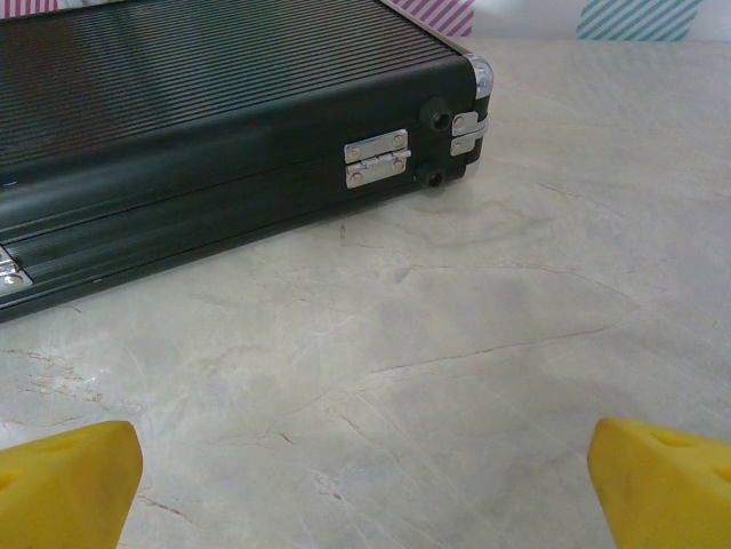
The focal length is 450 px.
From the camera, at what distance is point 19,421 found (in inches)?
6.72

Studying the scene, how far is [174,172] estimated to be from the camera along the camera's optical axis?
0.180 metres

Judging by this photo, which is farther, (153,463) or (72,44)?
(72,44)

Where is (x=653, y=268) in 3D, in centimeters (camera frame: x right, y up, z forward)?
(13.7, 0.4, 20.7)

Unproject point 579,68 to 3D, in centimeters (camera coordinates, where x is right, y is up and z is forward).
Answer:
(17.3, 16.3, 34.8)

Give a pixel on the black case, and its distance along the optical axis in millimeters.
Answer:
[206, 126], 178 millimeters

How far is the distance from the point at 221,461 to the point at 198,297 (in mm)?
79

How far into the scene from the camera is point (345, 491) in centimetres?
14.9

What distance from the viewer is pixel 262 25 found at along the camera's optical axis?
0.244 meters

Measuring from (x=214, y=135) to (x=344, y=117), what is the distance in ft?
0.179

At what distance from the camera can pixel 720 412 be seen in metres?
0.161

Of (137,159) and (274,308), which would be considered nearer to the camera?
(137,159)

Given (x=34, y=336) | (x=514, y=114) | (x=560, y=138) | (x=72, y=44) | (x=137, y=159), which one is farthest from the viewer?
(x=514, y=114)

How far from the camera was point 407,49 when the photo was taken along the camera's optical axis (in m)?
0.214

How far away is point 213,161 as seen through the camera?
184mm

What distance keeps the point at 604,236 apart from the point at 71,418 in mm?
250

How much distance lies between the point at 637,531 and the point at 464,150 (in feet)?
0.591

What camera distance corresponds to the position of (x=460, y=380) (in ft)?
0.571
